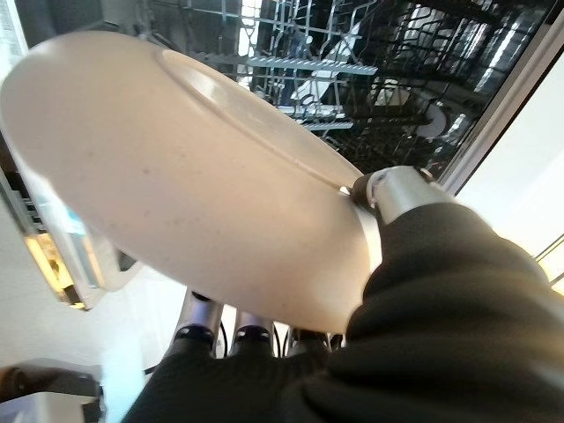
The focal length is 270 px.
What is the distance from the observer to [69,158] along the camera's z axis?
0.07 meters

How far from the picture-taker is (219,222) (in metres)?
0.08

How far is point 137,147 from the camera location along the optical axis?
7.4 cm

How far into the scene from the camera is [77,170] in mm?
73

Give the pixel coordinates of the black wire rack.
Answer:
[370, 71]

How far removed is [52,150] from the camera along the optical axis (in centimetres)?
7.4

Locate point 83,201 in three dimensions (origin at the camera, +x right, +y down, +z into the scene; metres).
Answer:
(-0.052, -0.004, 0.073)

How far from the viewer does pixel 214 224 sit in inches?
2.96

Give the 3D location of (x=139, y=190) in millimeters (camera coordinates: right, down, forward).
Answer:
(-36, -7, 73)

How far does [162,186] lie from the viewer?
73 millimetres

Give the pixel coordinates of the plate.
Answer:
[195, 176]

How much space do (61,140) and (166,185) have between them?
0.03 meters

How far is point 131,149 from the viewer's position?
0.07 meters
